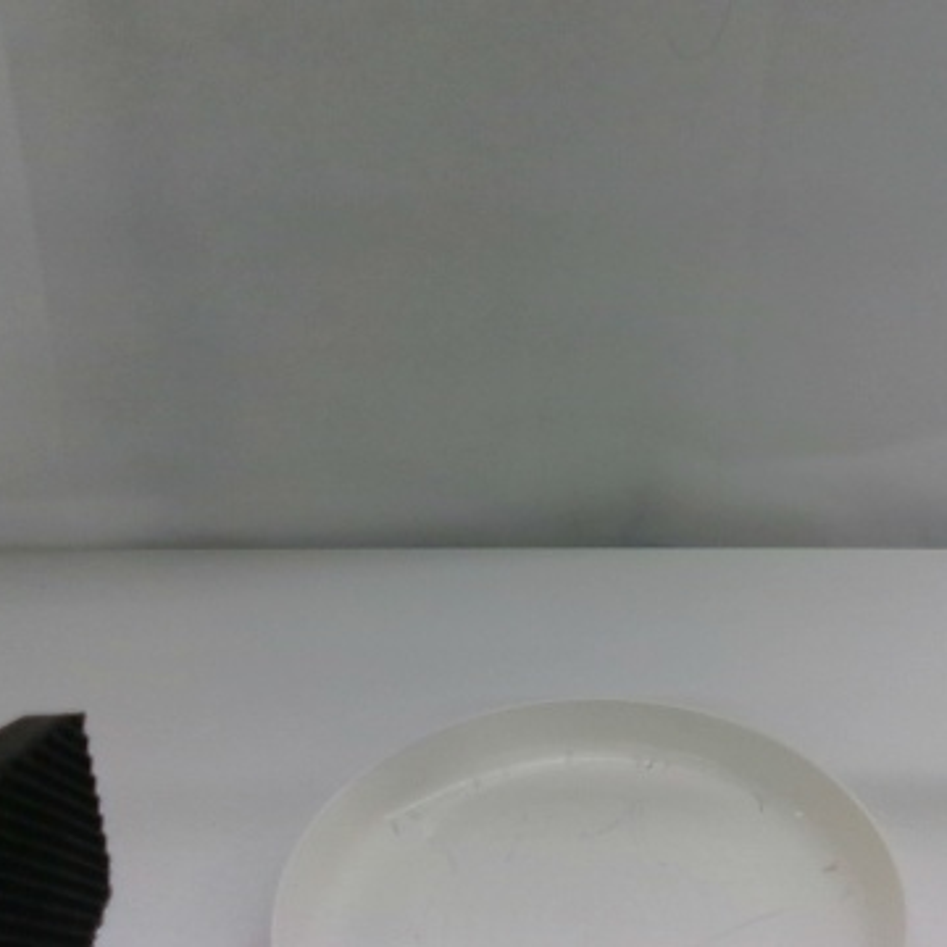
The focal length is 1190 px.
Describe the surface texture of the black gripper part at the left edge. It has a row of parallel ridges running across it.
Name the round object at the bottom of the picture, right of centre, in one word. Plate
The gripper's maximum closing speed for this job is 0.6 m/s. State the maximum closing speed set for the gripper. 0.6 m/s
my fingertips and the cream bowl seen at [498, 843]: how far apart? 28.6 cm
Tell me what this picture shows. A scuffed off-white plate sits on a white surface in front of a plain grey backdrop, with a black ridged gripper finger at the lower left.
